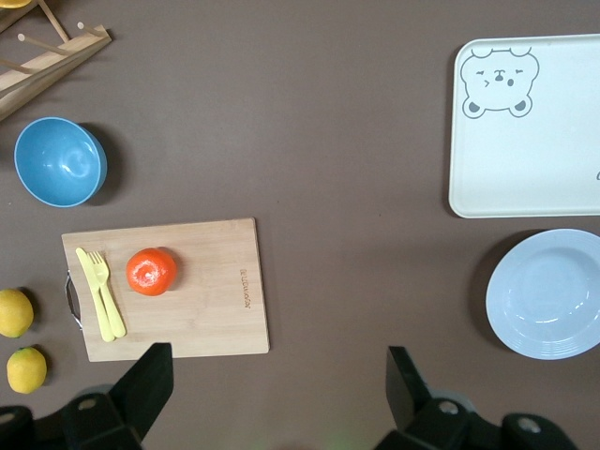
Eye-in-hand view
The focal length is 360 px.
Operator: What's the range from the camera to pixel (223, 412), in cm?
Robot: It's about 67.6 centimetres away.
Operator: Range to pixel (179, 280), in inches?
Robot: Close to 24.3 inches.
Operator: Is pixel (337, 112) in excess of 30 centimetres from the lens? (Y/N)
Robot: Y
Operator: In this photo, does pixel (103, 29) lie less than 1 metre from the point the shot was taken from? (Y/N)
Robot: Y
